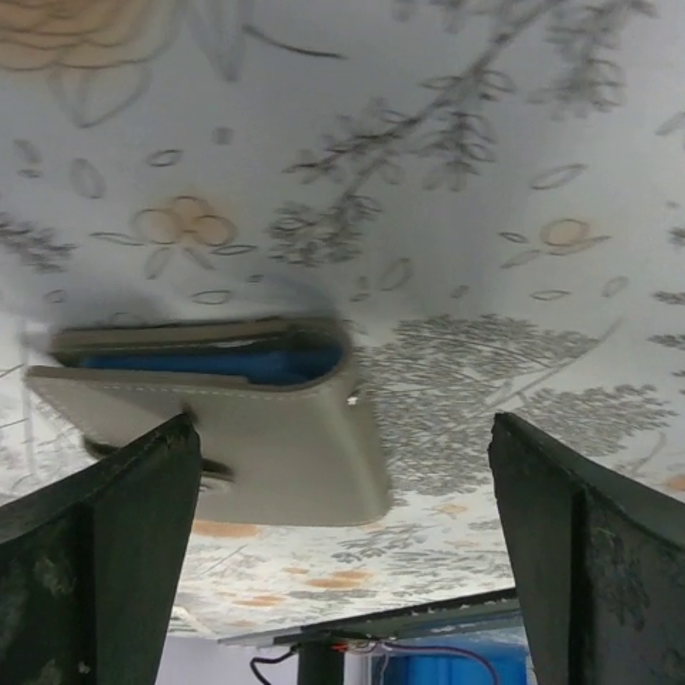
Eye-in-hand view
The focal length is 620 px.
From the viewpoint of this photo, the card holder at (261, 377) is 14 centimetres away.
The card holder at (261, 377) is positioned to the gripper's left.
